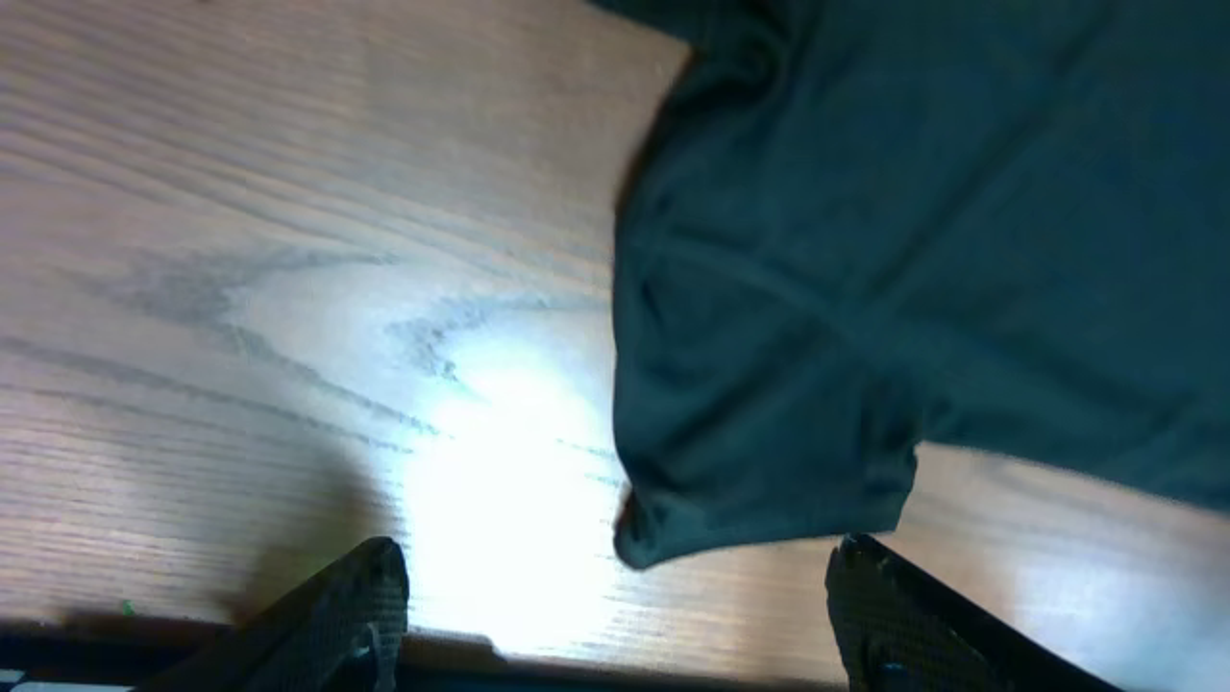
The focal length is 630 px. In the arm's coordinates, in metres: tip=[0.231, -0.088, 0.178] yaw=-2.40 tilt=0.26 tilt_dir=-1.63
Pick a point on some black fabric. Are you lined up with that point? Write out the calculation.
Black fabric: pixel (925, 229)
Spot straight below the gripper: (537, 308)
Error right in the image ≈ 0.183 m
Error up in the image ≈ 0.033 m
Image right, in the arm's axes = (cos(yaw), sin(yaw)) = (cos(-2.40), sin(-2.40)) = (-0.737, -0.675)
Image up, in the arm's axes = (-sin(yaw), cos(yaw)) = (0.675, -0.737)
Move = error right × image right + error up × image up = 0.183 × (-0.737, -0.675) + 0.033 × (0.675, -0.737) = (-0.113, -0.148) m
Target = tip + move = (0.231, -0.088) + (-0.113, -0.148) = (0.118, -0.236) m
Length of the move = √((-0.113)² + (-0.148)²) = 0.186 m
Lined up (within 0.02 m)? 0.186 ≥ 0.02, so no
